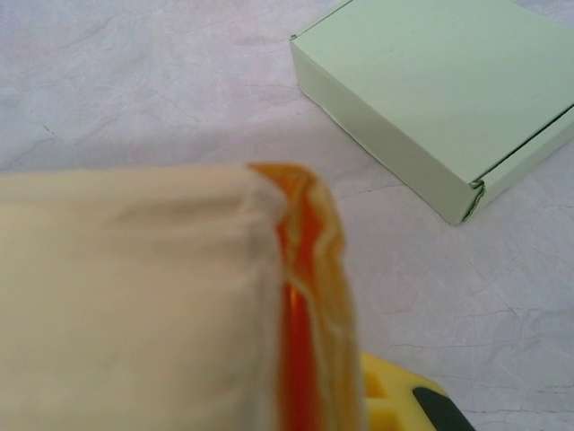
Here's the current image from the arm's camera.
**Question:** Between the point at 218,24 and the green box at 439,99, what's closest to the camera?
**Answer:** The green box at 439,99 is nearer.

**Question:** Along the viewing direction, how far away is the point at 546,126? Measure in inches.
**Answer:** It's 6.3 inches away.

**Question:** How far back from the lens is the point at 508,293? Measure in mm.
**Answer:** Approximately 172 millimetres.

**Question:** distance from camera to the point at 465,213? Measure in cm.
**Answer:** Estimated at 17.6 centimetres.

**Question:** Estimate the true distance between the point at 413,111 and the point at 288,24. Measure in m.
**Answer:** 0.166 metres

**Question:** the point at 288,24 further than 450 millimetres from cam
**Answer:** no

